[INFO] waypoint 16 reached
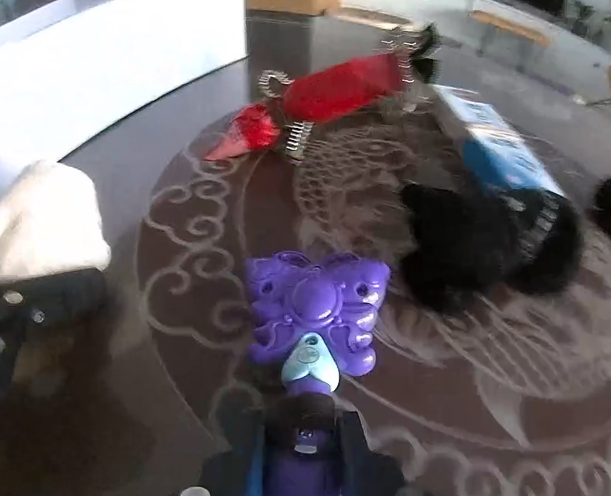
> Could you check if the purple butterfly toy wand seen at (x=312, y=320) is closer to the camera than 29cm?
yes
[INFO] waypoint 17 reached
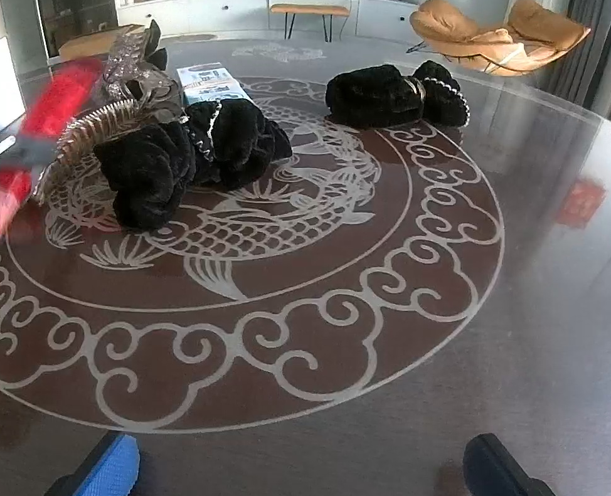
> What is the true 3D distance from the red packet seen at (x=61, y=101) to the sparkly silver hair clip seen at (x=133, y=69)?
approximately 8.8cm
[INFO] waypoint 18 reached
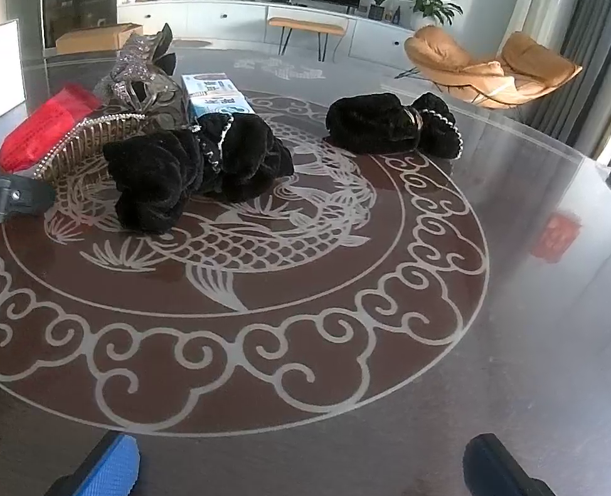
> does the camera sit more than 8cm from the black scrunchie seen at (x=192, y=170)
yes
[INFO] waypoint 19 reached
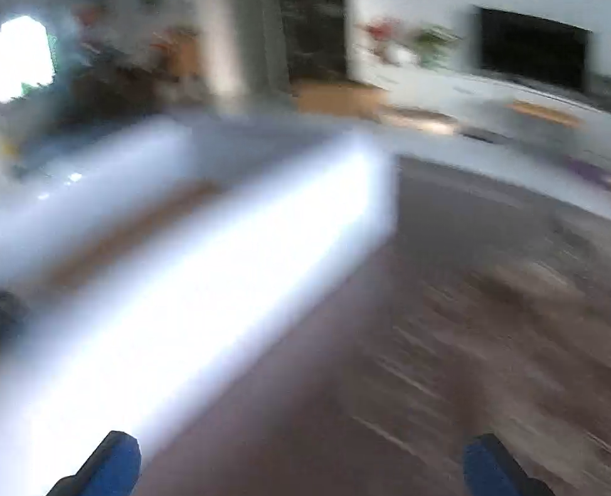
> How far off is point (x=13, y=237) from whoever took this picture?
approximately 37.3cm
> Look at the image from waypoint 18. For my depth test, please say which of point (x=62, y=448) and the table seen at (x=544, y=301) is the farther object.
the table seen at (x=544, y=301)
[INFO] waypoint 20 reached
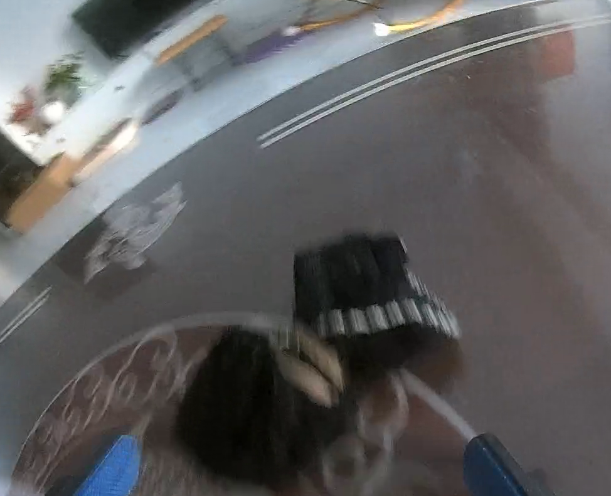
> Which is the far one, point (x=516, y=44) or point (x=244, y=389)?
point (x=516, y=44)
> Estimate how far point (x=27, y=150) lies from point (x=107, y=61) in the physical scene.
approximately 102.5cm
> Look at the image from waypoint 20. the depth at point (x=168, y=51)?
approximately 215.0cm
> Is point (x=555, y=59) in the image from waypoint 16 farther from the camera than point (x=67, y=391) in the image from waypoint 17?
yes
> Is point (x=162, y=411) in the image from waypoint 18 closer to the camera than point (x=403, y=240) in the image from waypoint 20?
yes
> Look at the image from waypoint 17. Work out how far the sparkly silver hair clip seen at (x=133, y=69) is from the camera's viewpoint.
approximately 27.5cm
